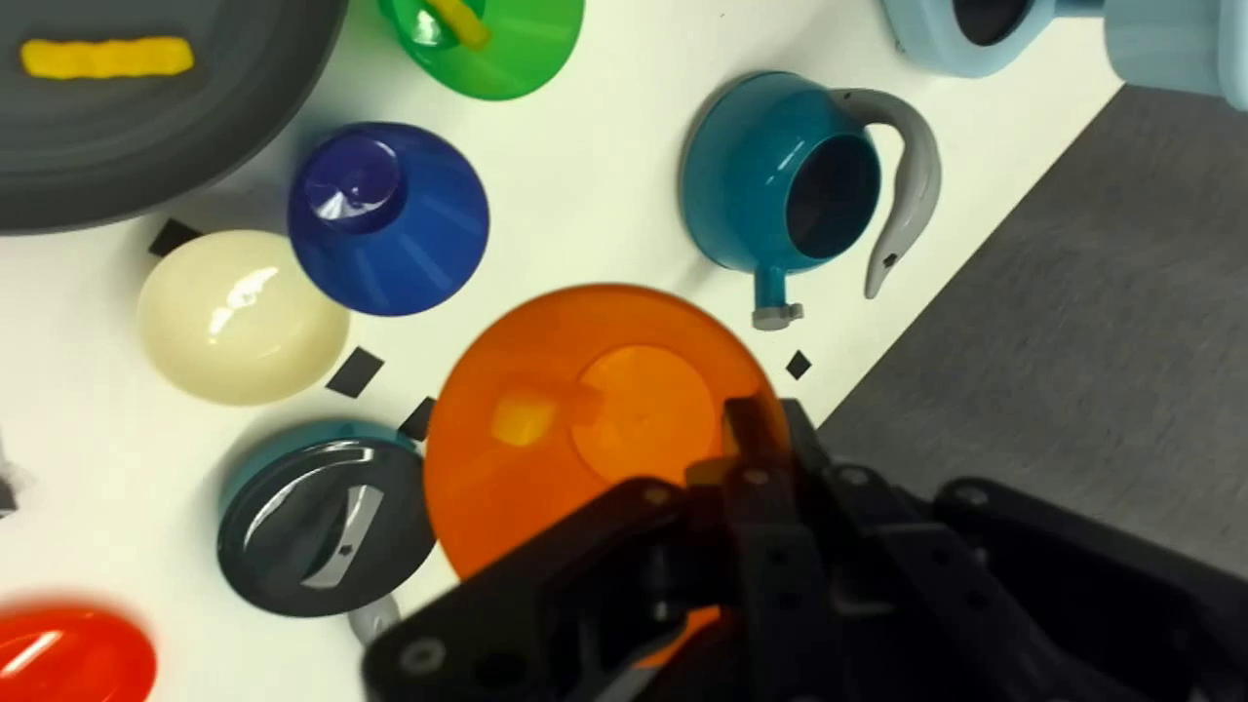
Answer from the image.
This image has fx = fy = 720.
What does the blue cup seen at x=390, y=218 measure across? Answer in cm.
about 7.7 cm

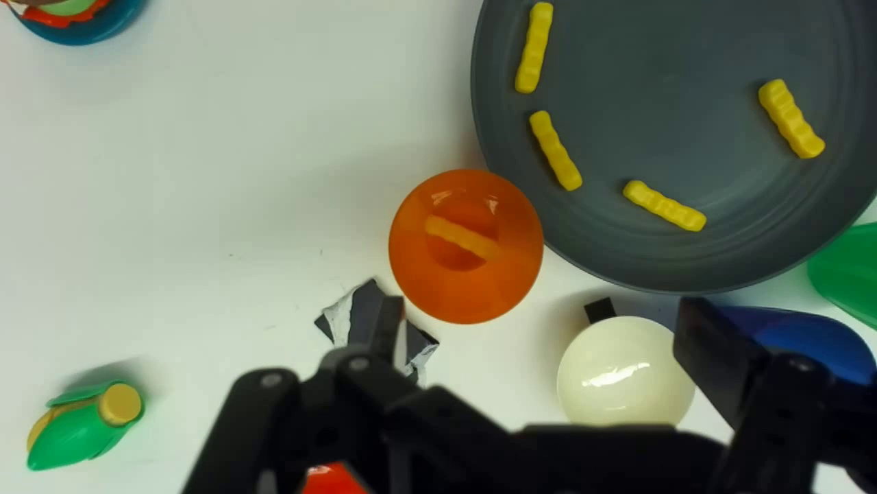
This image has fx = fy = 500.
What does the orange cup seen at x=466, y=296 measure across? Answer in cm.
about 7.7 cm

